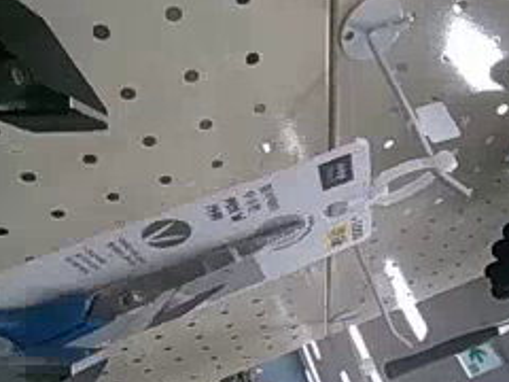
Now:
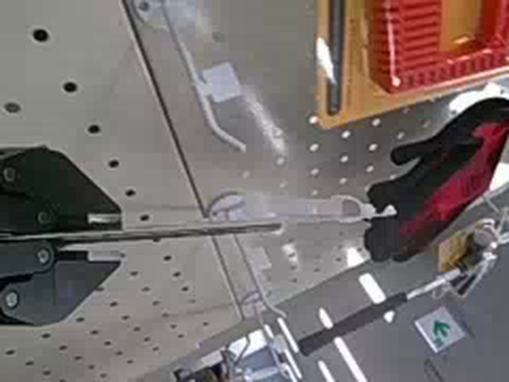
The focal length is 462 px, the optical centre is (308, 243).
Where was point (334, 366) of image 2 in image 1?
[356, 378]
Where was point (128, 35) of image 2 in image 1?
[324, 57]
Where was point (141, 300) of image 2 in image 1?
[247, 311]
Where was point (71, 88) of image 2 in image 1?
[261, 107]
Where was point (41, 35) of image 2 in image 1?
[255, 57]
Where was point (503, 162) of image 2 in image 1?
out of view
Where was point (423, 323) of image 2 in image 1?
hidden
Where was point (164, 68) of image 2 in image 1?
[347, 94]
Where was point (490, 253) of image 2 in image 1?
out of view
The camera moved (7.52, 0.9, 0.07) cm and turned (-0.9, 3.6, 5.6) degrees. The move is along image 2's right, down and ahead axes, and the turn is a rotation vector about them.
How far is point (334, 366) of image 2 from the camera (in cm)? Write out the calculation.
Same point in image 1: (356, 378)
Lens distortion: small
Without the rotation = (356, 378) rotated by (0.9, -3.6, -5.6) degrees = (339, 366)
Parallax in x = 339 - 334 = 5 px, too small to triangulate
Estimated depth ~ 493.2 cm
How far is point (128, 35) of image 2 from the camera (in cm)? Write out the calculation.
Same point in image 1: (324, 57)
Lens distortion: small
Without the rotation = (324, 57) rotated by (0.9, -3.6, -5.6) degrees = (276, 49)
Parallax in x = 276 - 128 = 148 px
Pixels from centre = 276 - 308 = -32 px
Depth = (focal length * move right - pixels from centre * move ahead) / parallax = (462 * 7.52 - (-32) * 0.07) / 148 = (3474.24 - (-2.24)) / 148 = 3476.48 / 148 = 23.5 cm
